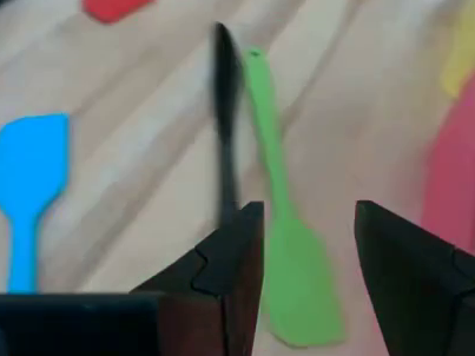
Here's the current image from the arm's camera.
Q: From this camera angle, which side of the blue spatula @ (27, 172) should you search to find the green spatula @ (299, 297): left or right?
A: right
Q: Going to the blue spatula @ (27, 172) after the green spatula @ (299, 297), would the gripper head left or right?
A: left
